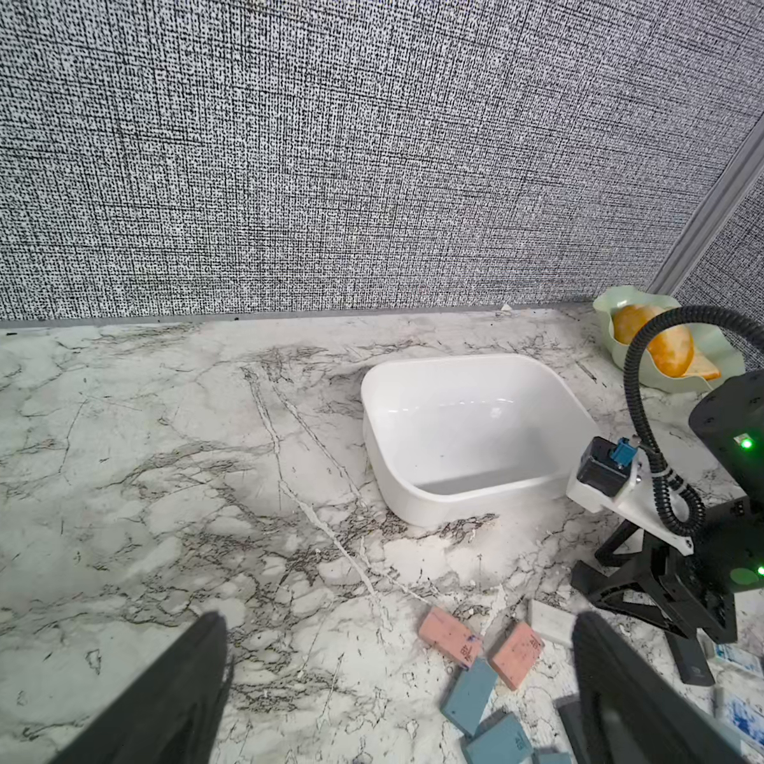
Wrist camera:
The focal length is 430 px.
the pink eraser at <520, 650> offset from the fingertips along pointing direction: 0.15 m
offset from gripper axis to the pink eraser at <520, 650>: Right by 0.10 m, down by 0.23 m
